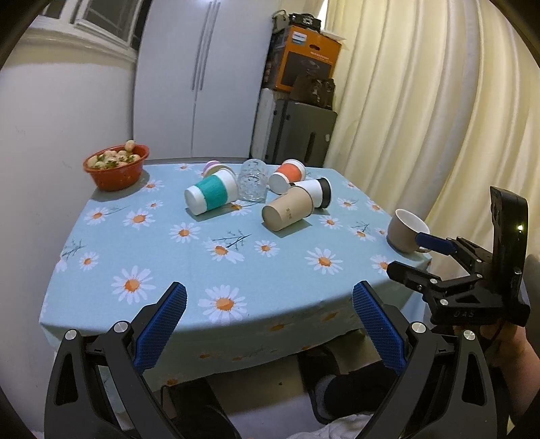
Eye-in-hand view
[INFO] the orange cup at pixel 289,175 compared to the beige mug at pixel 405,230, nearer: the beige mug
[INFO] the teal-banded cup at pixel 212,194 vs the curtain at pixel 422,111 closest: the teal-banded cup
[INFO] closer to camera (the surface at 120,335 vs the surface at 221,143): the surface at 120,335
